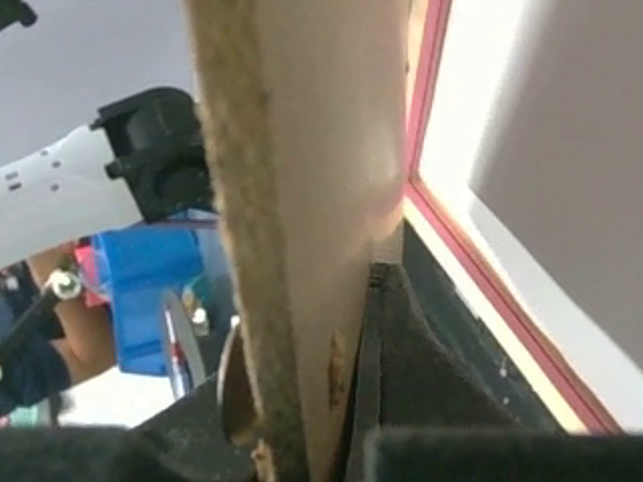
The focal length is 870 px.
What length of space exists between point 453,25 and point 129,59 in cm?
52.9

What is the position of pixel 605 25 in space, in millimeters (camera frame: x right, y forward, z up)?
(118, 347, 89)

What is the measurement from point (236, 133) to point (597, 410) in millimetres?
397

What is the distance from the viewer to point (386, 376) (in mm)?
93

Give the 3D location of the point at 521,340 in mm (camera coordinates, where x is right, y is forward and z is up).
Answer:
(106, 458, -52)

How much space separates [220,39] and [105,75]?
89.2 centimetres

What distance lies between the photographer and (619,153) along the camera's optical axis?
1.179ft

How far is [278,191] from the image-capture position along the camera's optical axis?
0.220 feet

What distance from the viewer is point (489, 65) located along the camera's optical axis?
434mm

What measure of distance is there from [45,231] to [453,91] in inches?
11.60

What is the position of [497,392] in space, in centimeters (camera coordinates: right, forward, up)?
(10.2, 50.5, -8.7)

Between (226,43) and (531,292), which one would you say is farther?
(531,292)

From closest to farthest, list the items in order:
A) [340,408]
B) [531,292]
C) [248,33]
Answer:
[248,33]
[340,408]
[531,292]

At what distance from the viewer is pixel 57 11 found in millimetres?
846

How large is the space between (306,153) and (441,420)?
2.8cm

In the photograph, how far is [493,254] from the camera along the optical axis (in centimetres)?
47.3

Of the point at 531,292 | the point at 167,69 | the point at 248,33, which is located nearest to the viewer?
the point at 248,33

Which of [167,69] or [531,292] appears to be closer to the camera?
[531,292]

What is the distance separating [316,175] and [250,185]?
1.7 cm

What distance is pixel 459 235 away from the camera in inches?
19.83

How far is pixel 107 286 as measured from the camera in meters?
1.089

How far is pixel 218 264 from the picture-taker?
107.6cm

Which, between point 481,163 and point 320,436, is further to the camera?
point 481,163
